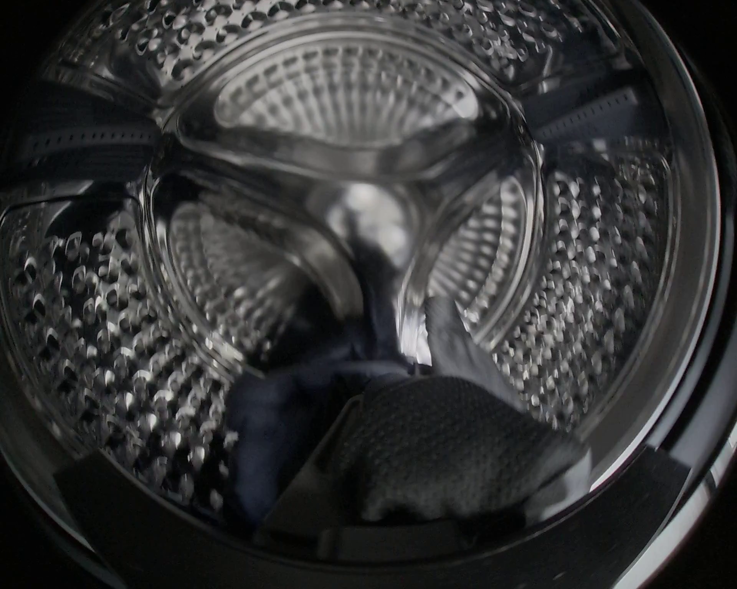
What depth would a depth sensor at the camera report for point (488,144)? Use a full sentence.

The distance between the lens and point (488,144) is 17.7 centimetres.

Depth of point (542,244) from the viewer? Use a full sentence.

Measured from the camera, point (542,244) is 23.2 centimetres away.

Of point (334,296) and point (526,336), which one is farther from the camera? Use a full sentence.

Checking point (526,336) against point (334,296), the farther from the camera turns out to be point (526,336).

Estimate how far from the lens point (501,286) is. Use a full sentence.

The camera sees point (501,286) at a depth of 28.2 centimetres.

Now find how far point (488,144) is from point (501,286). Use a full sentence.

The distance of point (501,286) from point (488,144) is about 20.7 centimetres.

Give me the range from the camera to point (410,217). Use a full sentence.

As far as I can tell, point (410,217) is 16.6 centimetres from the camera.

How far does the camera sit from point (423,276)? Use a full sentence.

The camera depth at point (423,276) is 19.3 centimetres.

